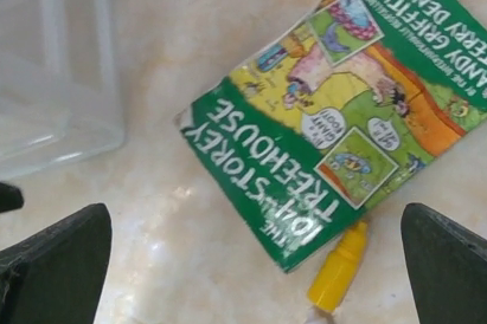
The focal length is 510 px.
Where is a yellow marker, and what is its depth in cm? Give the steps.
Position in the image: (337, 274)
Edges: (318, 308), (366, 222)
Apparent size = sqrt((366 - 318)**2 + (308 - 222)**2) = 98 px
True size ~ 6.3 cm
Distance from the camera = focal length * true size / apparent size = 510 * 6.3 / 98 = 32.8 cm
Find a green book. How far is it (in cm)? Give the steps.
Position in the image: (326, 121)
Edges: (226, 194), (464, 8)
Apparent size = sqrt((464 - 226)**2 + (194 - 8)**2) = 302 px
True size ~ 19.4 cm
Distance from the camera = focal length * true size / apparent size = 510 * 19.4 / 302 = 32.8 cm
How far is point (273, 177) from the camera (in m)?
0.340
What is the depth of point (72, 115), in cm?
34.3
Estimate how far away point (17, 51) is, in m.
0.308
